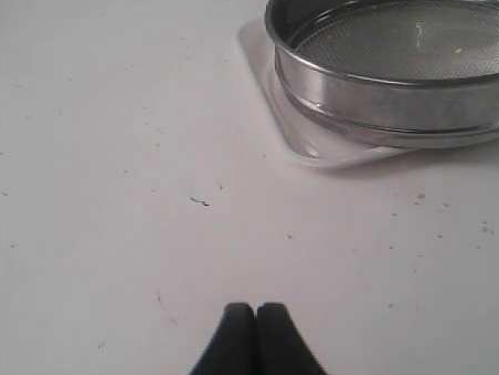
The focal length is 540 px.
**Question:** Approach-axis distance from fingertips to the sieve located at 426,94, please. (Unit: centimeters) Just the number.
**Answer:** 18.7

**Question:** Estimate the vertical offset, in the gripper frame, from the end-effector axis to the sieve located at 426,94. (Unit: centimeters) Just the number. Use signs: + is down.
**Answer:** -2.2

**Question:** Looking at the image, is the sieve located at 426,94 situated on the gripper's left or right?
**Answer:** right

